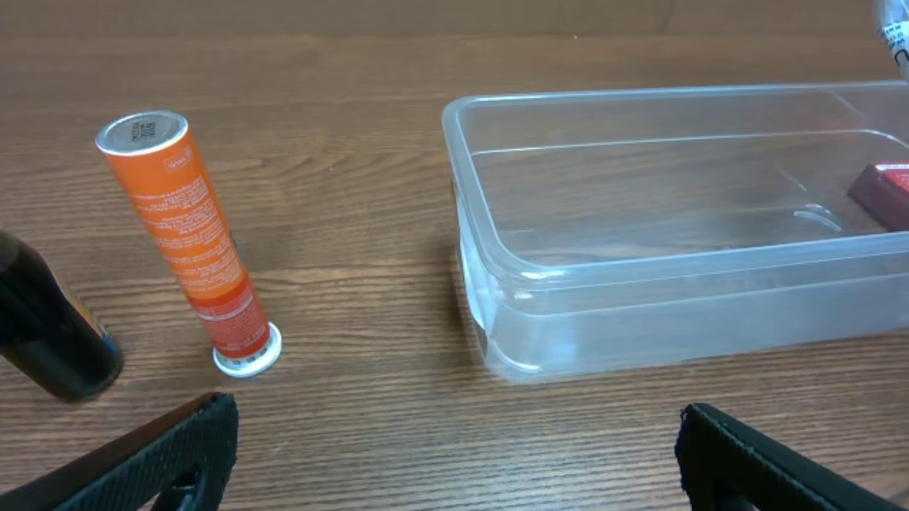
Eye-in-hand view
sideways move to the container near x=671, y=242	15.1 cm right
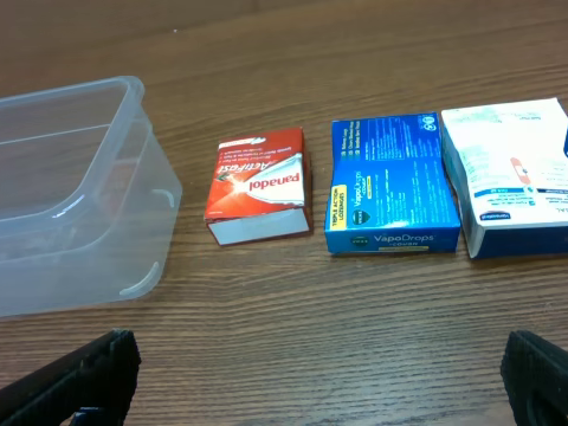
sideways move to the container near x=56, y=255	14.6 cm left
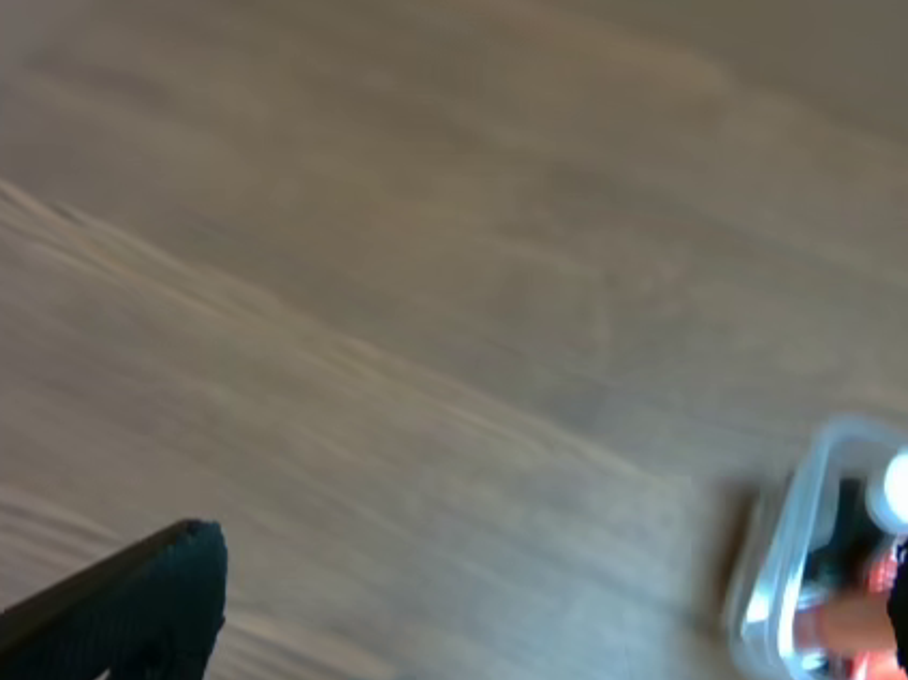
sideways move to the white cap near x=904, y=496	16.2 cm right
